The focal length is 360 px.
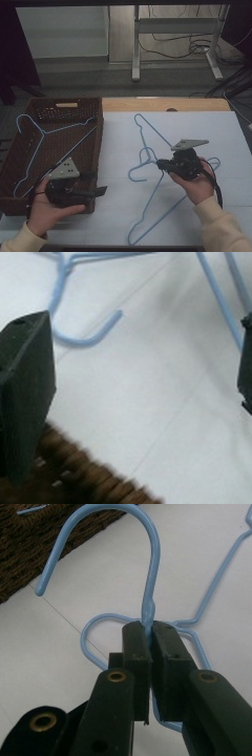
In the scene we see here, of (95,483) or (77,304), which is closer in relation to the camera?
(95,483)

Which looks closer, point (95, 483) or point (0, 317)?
point (95, 483)

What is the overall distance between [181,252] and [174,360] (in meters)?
0.139

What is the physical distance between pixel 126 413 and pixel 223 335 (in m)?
0.117

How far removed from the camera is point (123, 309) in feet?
0.997

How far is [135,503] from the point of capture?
0.097 metres

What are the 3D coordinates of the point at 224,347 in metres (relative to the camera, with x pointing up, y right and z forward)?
(0.026, 0.082, 0.299)

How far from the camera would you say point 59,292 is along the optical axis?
0.980ft

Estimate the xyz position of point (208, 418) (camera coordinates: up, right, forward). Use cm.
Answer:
(-2.9, 5.8, 25.7)

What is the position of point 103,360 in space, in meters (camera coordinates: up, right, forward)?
(0.013, -0.017, 0.270)

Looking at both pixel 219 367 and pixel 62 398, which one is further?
pixel 219 367

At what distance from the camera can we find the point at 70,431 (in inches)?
9.22

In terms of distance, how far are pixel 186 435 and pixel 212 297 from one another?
0.146 m

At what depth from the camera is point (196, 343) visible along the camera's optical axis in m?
0.295

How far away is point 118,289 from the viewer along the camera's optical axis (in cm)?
31.6

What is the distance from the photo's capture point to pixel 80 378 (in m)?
0.258

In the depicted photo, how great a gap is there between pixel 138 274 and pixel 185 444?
0.169 m

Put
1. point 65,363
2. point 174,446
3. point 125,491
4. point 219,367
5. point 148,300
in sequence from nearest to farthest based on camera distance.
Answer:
point 125,491 < point 174,446 < point 65,363 < point 219,367 < point 148,300

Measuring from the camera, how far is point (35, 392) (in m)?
0.093

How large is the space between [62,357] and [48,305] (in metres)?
0.053

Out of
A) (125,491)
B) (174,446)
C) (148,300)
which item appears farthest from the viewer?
(148,300)

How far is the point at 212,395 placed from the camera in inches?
10.62

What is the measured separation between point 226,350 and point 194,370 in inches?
1.50
